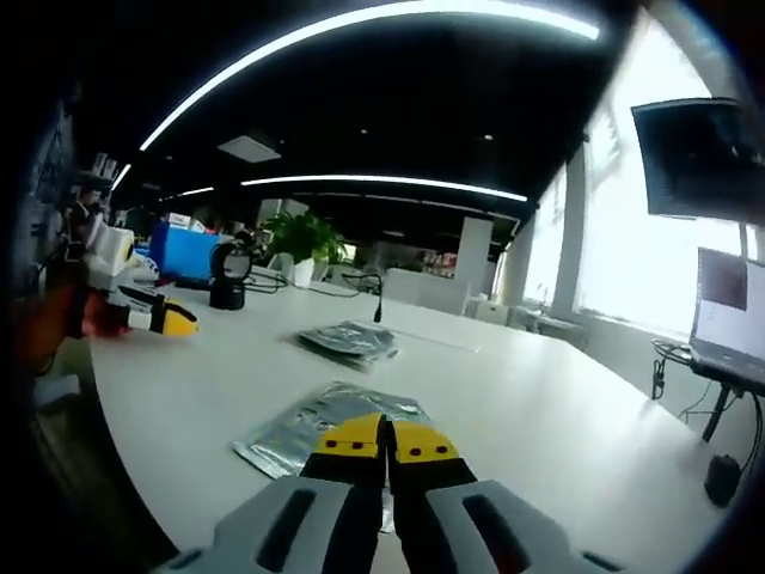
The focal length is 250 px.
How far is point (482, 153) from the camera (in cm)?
285.9
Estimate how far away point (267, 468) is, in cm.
11.7
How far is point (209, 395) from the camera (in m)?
0.167
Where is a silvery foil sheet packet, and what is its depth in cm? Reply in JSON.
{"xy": [352, 343], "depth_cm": 38.1}
